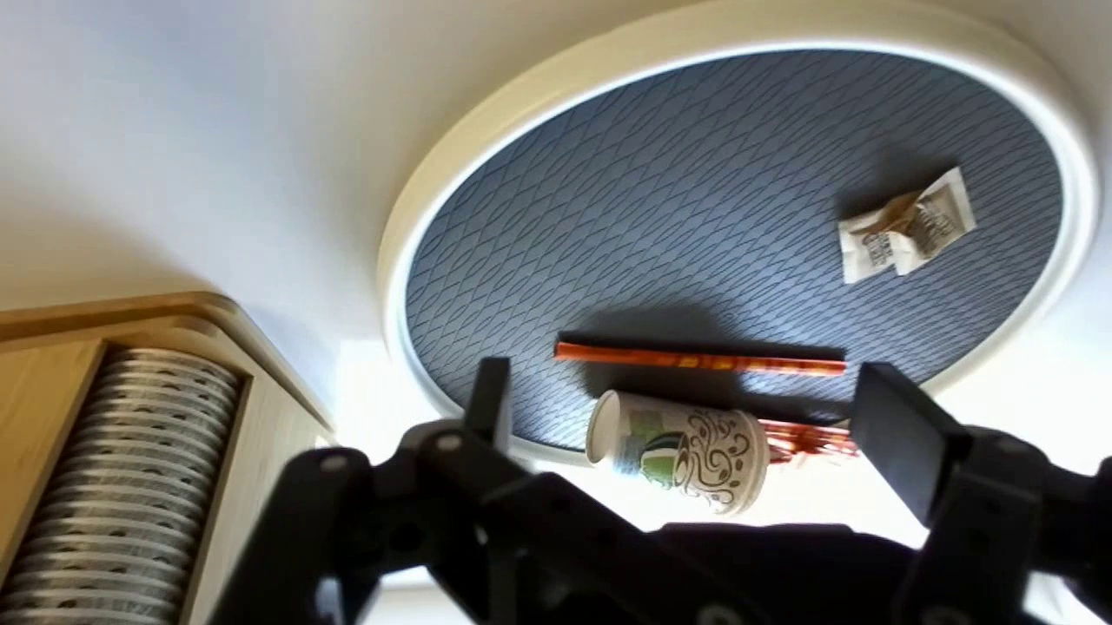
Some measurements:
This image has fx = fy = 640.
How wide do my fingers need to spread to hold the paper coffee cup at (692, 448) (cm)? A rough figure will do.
7 cm
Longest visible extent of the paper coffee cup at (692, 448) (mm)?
139 mm
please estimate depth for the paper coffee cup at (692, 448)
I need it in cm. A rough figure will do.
48 cm
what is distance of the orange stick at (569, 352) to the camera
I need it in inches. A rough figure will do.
18 in
